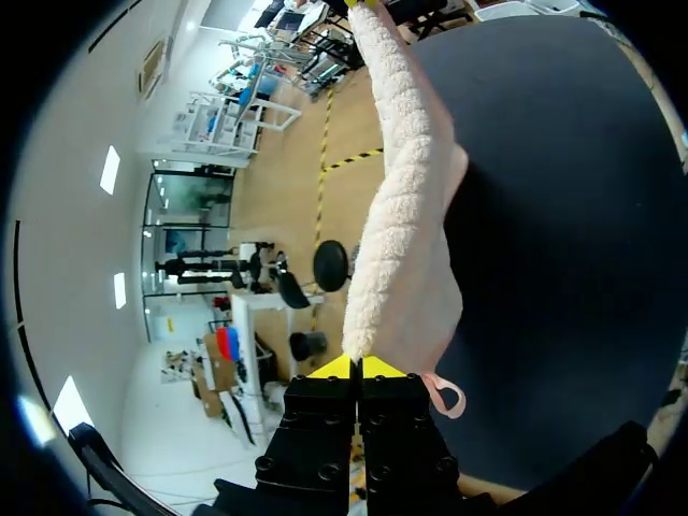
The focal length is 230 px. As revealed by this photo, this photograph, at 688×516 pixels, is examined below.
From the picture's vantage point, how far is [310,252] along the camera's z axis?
6.504 feet

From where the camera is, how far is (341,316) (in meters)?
1.689

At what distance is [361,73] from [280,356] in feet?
10.084

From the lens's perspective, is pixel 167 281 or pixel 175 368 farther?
pixel 167 281

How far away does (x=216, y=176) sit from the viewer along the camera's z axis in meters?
3.474

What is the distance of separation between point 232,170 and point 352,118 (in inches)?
124.40

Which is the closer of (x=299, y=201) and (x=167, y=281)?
(x=299, y=201)

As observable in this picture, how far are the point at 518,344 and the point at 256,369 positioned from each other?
1601 millimetres

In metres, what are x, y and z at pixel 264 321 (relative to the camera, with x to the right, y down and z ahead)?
(-1.121, 0.720, 2.701)

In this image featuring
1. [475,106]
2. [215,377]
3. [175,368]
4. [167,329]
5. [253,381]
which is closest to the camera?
[475,106]

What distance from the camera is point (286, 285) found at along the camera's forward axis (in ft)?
4.058

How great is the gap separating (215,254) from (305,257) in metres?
1.161

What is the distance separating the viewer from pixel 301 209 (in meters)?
2.069

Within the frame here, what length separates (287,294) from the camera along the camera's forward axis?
120.1cm

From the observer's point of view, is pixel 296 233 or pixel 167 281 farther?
pixel 167 281

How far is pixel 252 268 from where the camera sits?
2.260 m

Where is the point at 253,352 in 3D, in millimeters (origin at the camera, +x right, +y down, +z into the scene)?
(-698, 606, 1410)

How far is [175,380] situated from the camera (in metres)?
2.150

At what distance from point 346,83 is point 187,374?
13.324ft

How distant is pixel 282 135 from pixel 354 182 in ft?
5.215

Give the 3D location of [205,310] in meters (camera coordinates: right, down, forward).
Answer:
(-2.937, 0.890, 3.818)

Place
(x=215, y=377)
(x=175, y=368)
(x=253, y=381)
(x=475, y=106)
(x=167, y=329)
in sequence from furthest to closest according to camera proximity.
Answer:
1. (x=167, y=329)
2. (x=175, y=368)
3. (x=215, y=377)
4. (x=253, y=381)
5. (x=475, y=106)

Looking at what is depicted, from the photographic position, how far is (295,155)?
217.8 centimetres
